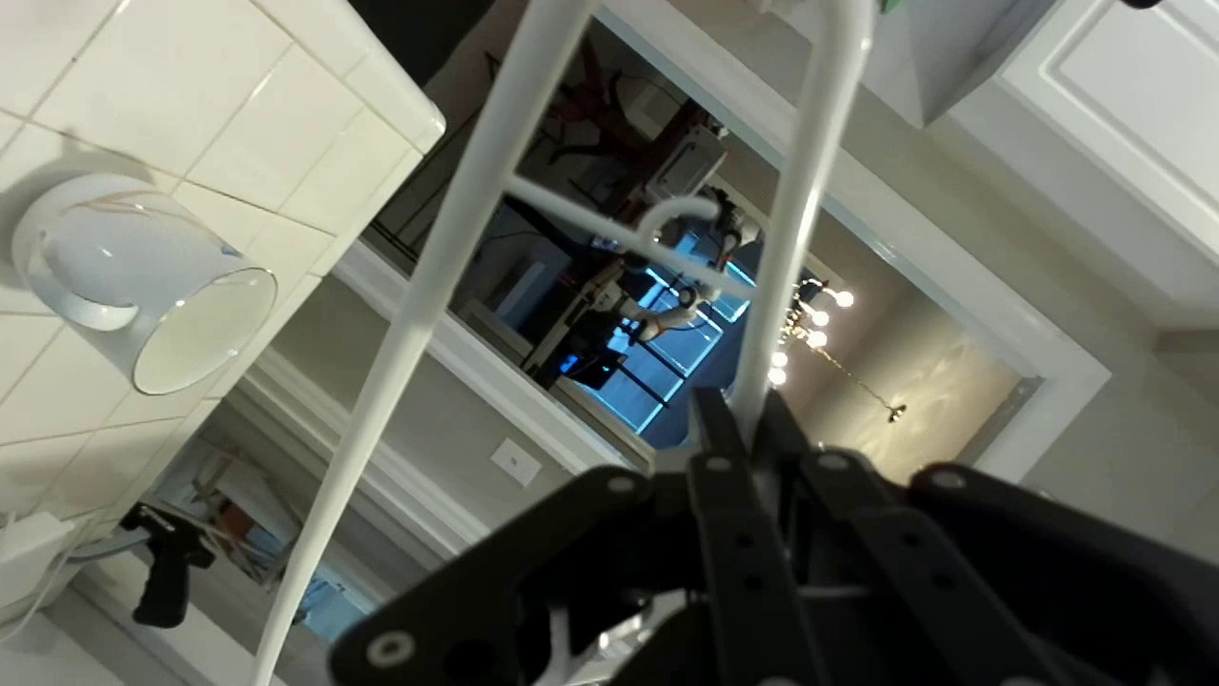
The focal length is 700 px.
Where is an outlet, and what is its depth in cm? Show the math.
Position in the image: (509, 455)
Opposite edges: (498, 447), (534, 477)
Apparent span = sqrt((534 - 498)^2 + (477 - 447)^2) = 47 px
True span: about 11.4 cm
Distance = focal length * true span / apparent span = 700 * 11.4 / 47 = 169.8 cm
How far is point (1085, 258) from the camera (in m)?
1.715
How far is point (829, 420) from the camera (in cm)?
404.4
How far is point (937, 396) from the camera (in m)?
3.597
